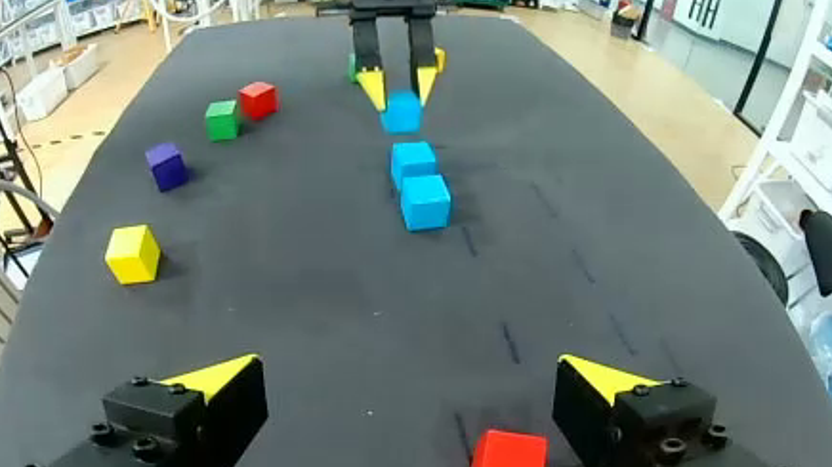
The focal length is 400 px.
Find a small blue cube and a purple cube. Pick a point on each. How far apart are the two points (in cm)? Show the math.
Small blue cube: at (422, 197), depth ≈ 29.1 cm
Purple cube: at (168, 166), depth ≈ 30.1 cm
Difference in the image plane ≈ 22.5 cm
Depth difference = 30.1 - 29.1 = 1.0 cm
Distance = √(difference in the image plane² + depth difference²) = √(22.5² + 1.0²) = 22.5 cm
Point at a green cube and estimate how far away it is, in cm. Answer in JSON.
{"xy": [224, 119], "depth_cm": 35.8}
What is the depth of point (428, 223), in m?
0.304
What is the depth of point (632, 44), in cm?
350.3
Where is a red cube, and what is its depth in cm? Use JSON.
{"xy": [508, 464], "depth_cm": 15.9}
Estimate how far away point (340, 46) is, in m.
0.575
